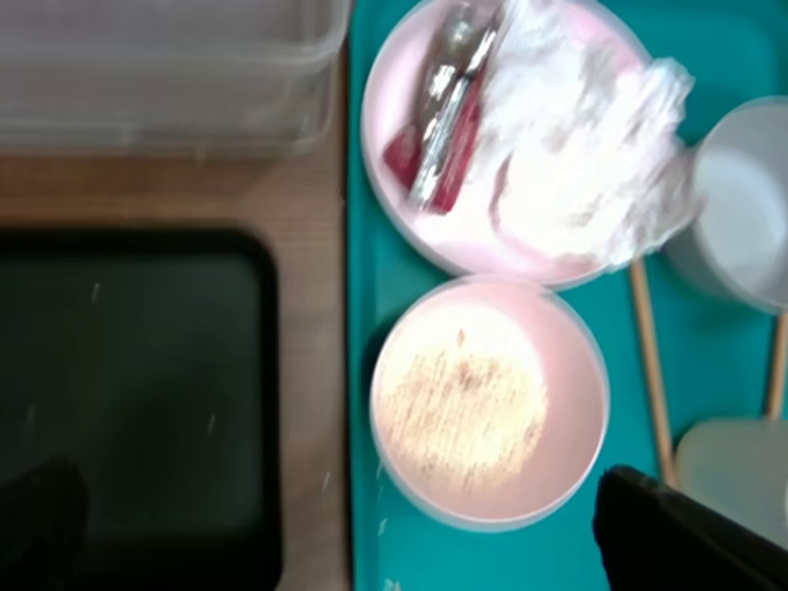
**Question:** How far does the hand have to reach forward to get level with the teal tray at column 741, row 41?
**Answer:** Close to 0.318 meters.

**Question:** For the teal tray, what's the left/right correction for the gripper?
**Answer:** Looks like 0.263 meters to the right.

**Question:** Looking at the wrist camera feed, what's the up/down separation between the teal tray and the gripper's pointing line?
**Answer:** 0.070 meters up in the tool frame.

